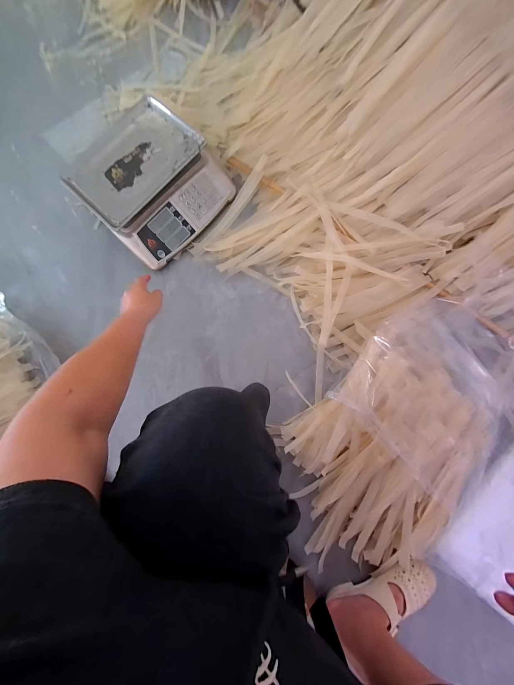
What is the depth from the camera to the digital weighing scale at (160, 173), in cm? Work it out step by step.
Opposite edges: (108, 130), (205, 230)
Physical size across the view ~ 38.9 cm
Size in the image = sqrt((205 - 108)**2 + (230 - 130)**2) = 139 px
Focal length ~ 250 px
Distance from the camera = focal length * physical size / size in the image = 250 * 38.9 / 139 = 70.0 cm
